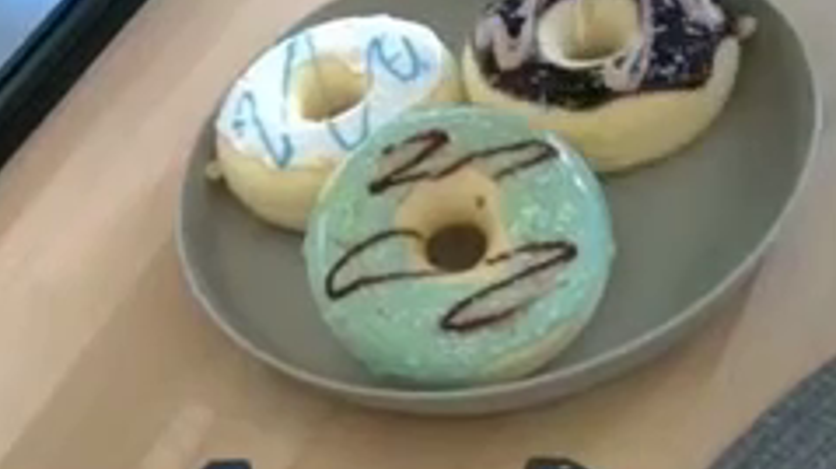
Query: If something were placed exactly halfway between the chocolate-iced donut at [603, 50] and the green donut at [463, 229], would it appear to the right of the chocolate-iced donut at [603, 50]?
Result: no
Query: Would turning the camera to the left make the grey plate at [704, 204] drift toward the edge of the frame?
Result: yes
Query: If the white donut at [362, 68] and the chocolate-iced donut at [603, 50] were accidentally swapped, on which side of the white donut at [362, 68] would the chocolate-iced donut at [603, 50] then be, left or right?
Result: left
Query: Scrolling through this picture from its upper end, which of the green donut at [463, 229] or the chocolate-iced donut at [603, 50] do you come across first?
Result: the chocolate-iced donut
Query: Which way should the gripper drift, left or right, to bump into the grey plate at [704, 204]?
Result: right
